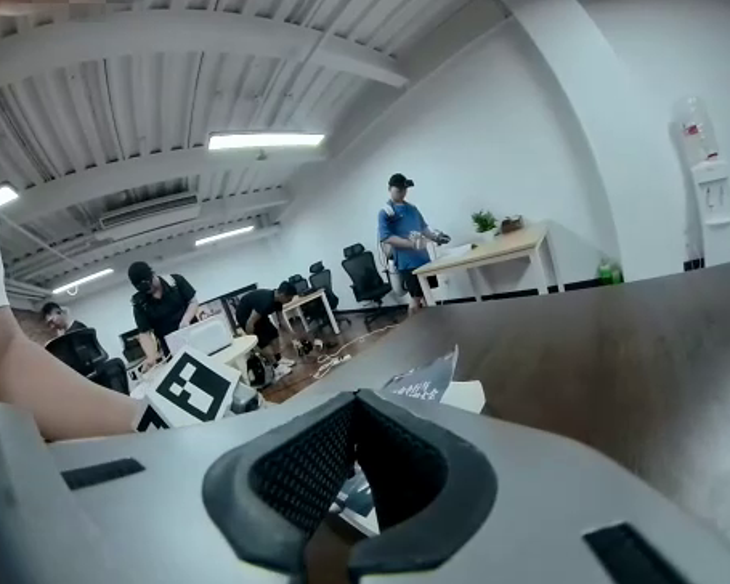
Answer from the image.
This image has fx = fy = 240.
Compute the norm of the vector from point (188, 98) to point (422, 76). [m] No need to be exact. Reply in plain English.
The direct distance between point (188, 98) and point (422, 76) works out to 2.4 metres.
Report the depth value at point (425, 84). [m] No need to be exact. Reply in plain English.
The z-distance from the camera to point (425, 84) is 2.1 metres.
Depth of point (241, 219) from the viewer in m? No need to be exact. Reply in plain English.
The image puts point (241, 219) at a depth of 4.6 metres.
Which would the camera see as farther away: point (348, 122) or point (448, 347)? Reply in plain English.
In terms of distance to the camera, between point (348, 122) and point (448, 347) the larger belongs to point (348, 122).
Along the viewing direction, how far away is point (188, 98) in m? No need to be exact. Reply in plain English.
From where the picture was taken, point (188, 98) is about 1.5 metres away.
How far is point (422, 76) from me, looking through this camera in m? No need to be exact. Reply in plain English.
The depth of point (422, 76) is 2.0 metres.
